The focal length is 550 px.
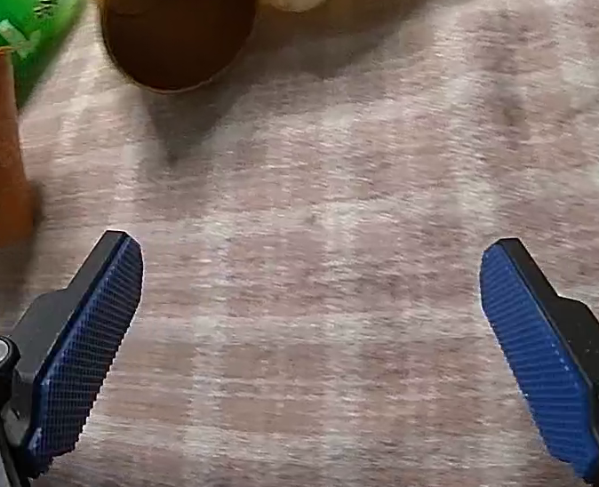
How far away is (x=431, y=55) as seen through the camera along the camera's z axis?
19.4cm

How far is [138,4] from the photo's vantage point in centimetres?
21.6

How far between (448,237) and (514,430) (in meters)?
0.06

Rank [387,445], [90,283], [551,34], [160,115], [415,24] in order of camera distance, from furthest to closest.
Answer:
[160,115], [415,24], [551,34], [387,445], [90,283]

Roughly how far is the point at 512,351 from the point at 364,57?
0.14 metres

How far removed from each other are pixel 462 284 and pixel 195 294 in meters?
0.09

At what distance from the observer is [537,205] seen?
0.527ft

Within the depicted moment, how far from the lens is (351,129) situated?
0.646 feet

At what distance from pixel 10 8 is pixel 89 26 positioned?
0.169 ft

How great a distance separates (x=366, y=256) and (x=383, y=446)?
0.203 feet

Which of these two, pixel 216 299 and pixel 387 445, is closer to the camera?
pixel 387 445

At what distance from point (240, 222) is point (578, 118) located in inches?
4.91

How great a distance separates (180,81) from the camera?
0.23 meters

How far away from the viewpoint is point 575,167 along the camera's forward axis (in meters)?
0.16

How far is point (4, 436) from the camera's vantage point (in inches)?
2.63

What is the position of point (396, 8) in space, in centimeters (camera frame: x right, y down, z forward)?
(4.1, -9.6, 21.0)

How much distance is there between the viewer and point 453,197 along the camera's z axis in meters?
0.17

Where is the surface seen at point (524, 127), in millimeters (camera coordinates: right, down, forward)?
(76, -36, 170)

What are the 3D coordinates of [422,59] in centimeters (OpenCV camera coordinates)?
(4.7, -6.8, 19.5)

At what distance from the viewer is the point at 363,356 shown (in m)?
0.17

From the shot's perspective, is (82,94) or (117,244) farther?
(82,94)

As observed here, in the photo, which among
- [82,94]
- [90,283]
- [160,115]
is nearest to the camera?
[90,283]
